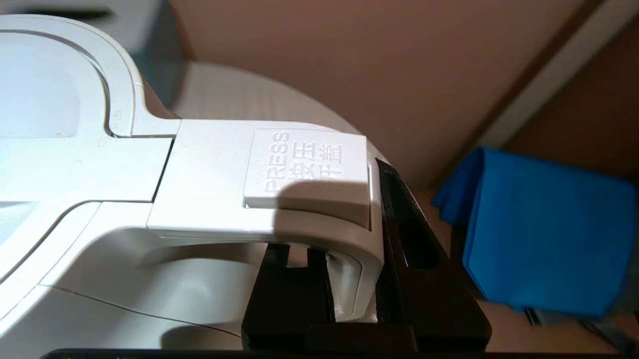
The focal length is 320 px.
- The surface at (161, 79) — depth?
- 32.5 centimeters.
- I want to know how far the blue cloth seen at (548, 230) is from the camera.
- 50.2 centimeters.
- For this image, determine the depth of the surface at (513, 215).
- 49.4 centimeters.
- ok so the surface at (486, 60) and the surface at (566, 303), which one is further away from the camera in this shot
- The surface at (566, 303).
